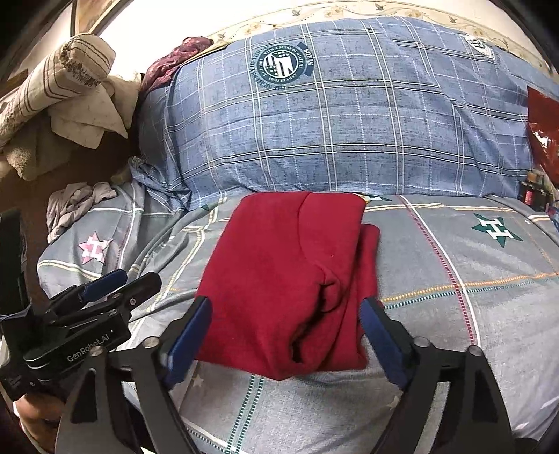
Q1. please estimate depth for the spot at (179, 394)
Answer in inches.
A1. 7.3 inches

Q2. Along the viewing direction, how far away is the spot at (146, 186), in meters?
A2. 0.544 meters

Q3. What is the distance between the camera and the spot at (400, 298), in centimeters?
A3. 21.4 centimeters

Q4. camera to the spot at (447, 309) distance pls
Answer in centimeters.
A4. 17.5 centimeters

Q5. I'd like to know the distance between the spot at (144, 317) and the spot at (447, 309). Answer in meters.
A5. 0.417 meters

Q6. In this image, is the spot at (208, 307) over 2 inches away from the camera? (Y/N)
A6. Y

